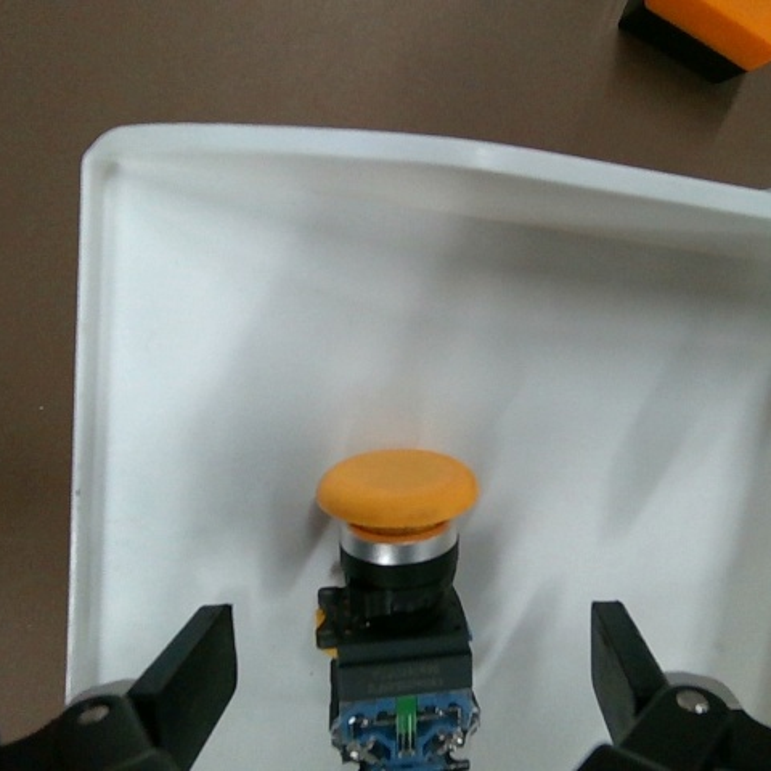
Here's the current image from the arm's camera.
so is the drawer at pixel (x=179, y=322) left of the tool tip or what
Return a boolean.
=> True
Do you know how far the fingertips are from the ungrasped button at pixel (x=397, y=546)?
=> About 1.2 in
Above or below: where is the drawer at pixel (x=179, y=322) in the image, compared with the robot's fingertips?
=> Above
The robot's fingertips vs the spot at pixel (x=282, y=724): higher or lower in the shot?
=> Higher
